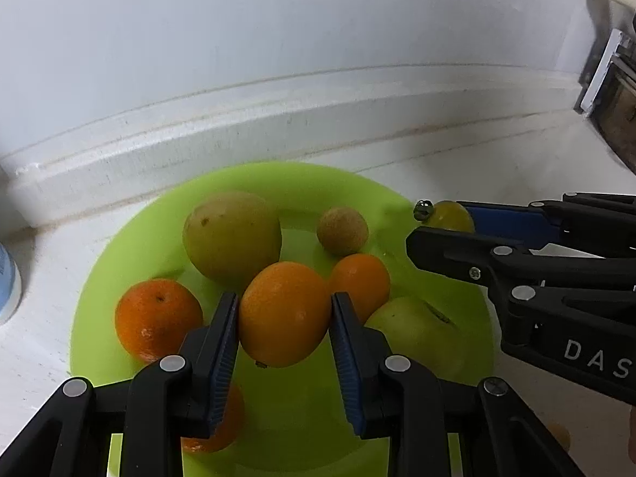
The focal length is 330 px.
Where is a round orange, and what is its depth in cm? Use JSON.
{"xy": [283, 319], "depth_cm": 10.0}
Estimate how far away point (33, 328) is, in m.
0.159
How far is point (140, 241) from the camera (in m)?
0.182
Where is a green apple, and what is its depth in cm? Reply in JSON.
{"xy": [415, 334], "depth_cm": 11.7}
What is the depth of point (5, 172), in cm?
17.6
